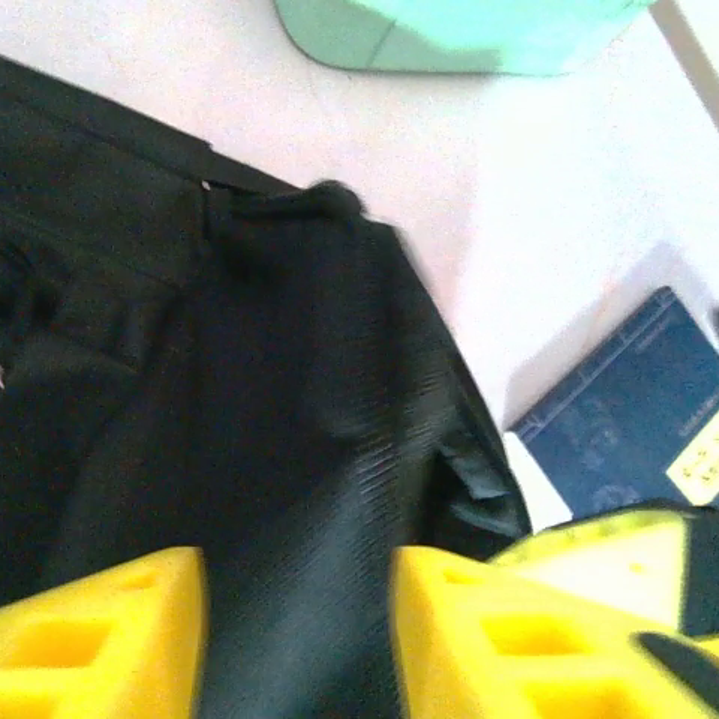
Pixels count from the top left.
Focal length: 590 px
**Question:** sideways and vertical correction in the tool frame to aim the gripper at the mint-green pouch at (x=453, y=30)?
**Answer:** The gripper should go 0.092 meters right and 0.090 meters up.

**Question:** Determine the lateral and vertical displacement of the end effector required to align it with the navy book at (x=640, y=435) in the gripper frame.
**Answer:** In the gripper's own frame, pointing the fingers straight at the navy book at (x=640, y=435) calls for a shift of 0.223 meters right and 0.142 meters down.

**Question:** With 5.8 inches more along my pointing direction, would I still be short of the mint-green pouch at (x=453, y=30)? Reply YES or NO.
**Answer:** YES

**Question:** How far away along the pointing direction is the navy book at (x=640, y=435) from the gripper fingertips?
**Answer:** The navy book at (x=640, y=435): 0.249 meters.

